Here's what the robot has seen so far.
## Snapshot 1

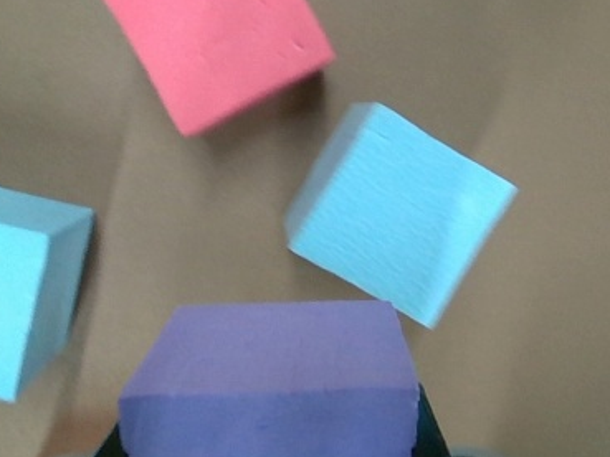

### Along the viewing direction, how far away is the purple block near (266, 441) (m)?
0.128 m

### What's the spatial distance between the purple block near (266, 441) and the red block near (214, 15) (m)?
0.142 m

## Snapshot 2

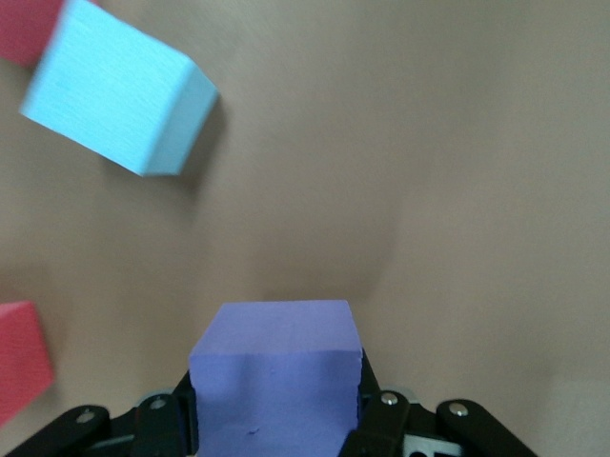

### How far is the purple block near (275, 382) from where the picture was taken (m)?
0.124 m

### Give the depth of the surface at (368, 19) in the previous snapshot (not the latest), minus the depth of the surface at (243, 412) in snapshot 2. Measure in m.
0.144 m

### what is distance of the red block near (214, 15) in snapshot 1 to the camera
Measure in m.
0.211 m

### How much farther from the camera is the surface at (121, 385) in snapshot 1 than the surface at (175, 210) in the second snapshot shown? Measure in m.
0.054 m

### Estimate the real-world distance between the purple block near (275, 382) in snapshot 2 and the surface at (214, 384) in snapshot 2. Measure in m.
0.020 m

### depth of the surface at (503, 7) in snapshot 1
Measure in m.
0.270 m

